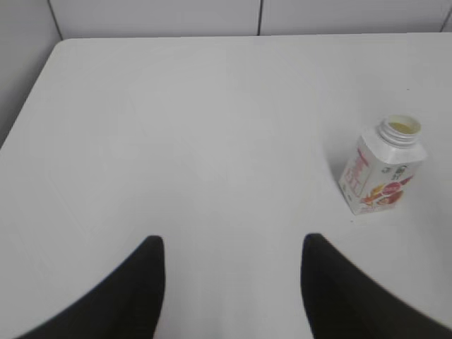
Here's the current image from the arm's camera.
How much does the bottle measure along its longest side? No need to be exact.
122 mm.
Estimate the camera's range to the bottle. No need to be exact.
353 mm.
